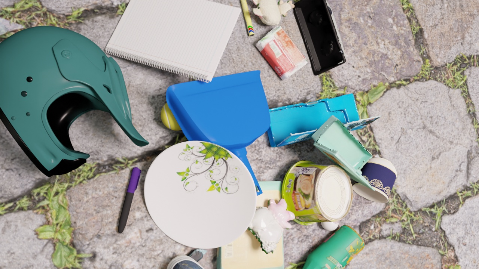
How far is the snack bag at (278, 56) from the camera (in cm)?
82.9
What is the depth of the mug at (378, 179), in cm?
84.0
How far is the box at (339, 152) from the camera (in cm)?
73.7
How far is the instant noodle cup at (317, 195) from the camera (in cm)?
75.4
